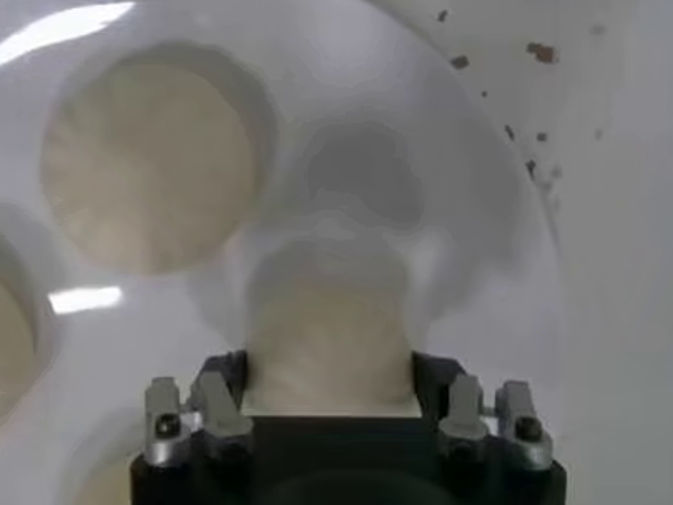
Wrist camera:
### Depth estimate for the spot at pixel 319,218, please. Reply in plain English.
About 239 millimeters from the camera.

### Where along the depth axis is the spot at pixel 421,455, counting from the camera? Reply in plain English.
Somewhere near 154 millimeters.

### Depth reading at the spot at pixel 554,44? Reply in plain English.
Maybe 262 millimeters.

### Is the spot at pixel 472,464 more in the foreground than the spot at pixel 42,77? (yes/no)
Yes.

### How much distance separates the camera from the spot at pixel 213,460? Reply in plain English.
About 146 millimeters from the camera.

### Need depth of the spot at pixel 148,301 from the camera. Reply in plain English.
229 millimeters, roughly.

